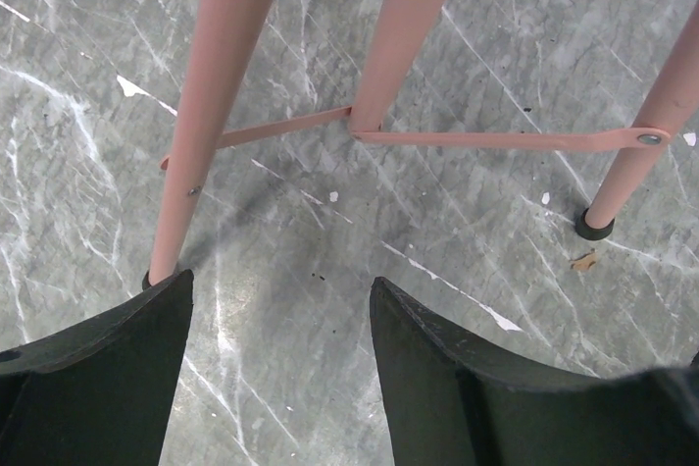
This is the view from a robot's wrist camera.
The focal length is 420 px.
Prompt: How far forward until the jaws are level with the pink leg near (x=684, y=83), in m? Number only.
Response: 0.041

